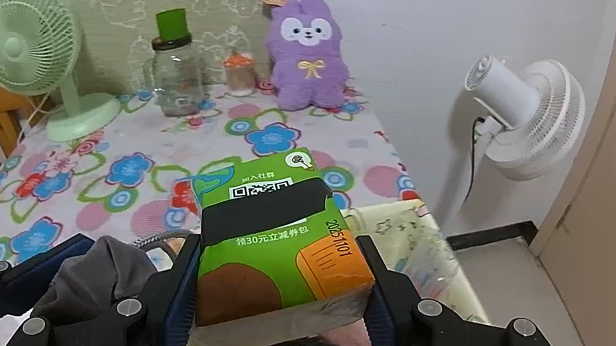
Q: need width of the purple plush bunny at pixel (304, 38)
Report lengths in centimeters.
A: 12.0 cm.
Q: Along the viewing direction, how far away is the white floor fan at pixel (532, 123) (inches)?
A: 20.7 in.
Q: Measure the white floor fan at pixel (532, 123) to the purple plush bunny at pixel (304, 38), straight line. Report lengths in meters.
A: 0.487 m.
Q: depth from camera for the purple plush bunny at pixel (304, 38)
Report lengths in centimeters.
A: 54.9 cm.
